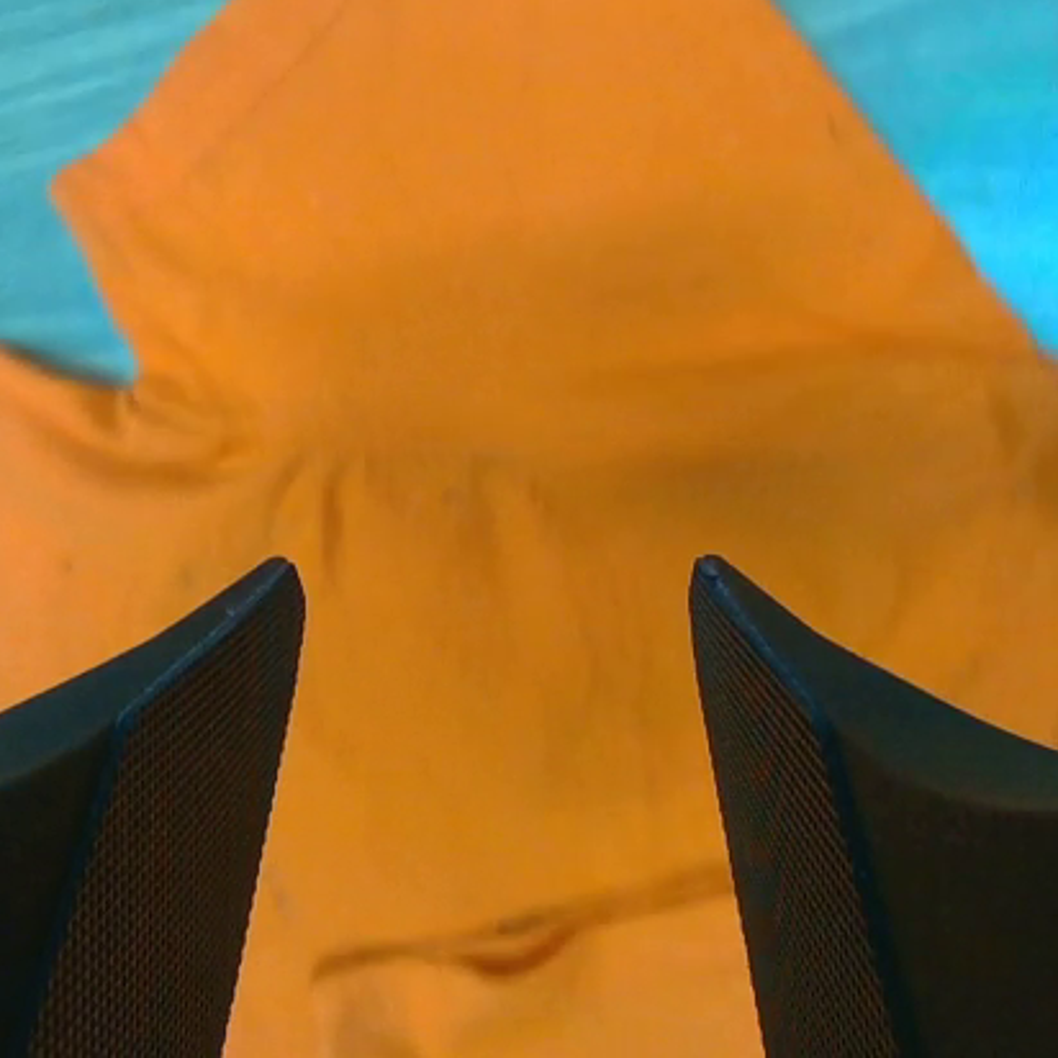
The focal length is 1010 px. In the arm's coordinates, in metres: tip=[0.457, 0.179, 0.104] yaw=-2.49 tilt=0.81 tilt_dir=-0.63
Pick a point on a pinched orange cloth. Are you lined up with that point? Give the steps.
Pinched orange cloth: at (527, 288)
Spot straight below the gripper: (610, 495)
Offset right in the image ≈ -0.019 m
Offset up in the image ≈ 0.047 m
Image right, in the arm's axes = (cos(yaw), sin(yaw)) = (cos(-2.49), sin(-2.49)) = (-0.795, -0.606)
Image up, in the arm's axes = (-sin(yaw), cos(yaw)) = (0.606, -0.795)
Move = offset right · image right + offset up · image up = -0.019 · (-0.795, -0.606) + 0.047 · (0.606, -0.795) = (0.044, -0.026) m
Goal = tip + move = (0.457, 0.179) + (0.044, -0.026) = (0.501, 0.153) m
Length of the move = √(0.044² + (-0.026)²) = 0.051 m
Lined up (within 0.02 m)? 0.051 ≥ 0.02, so no
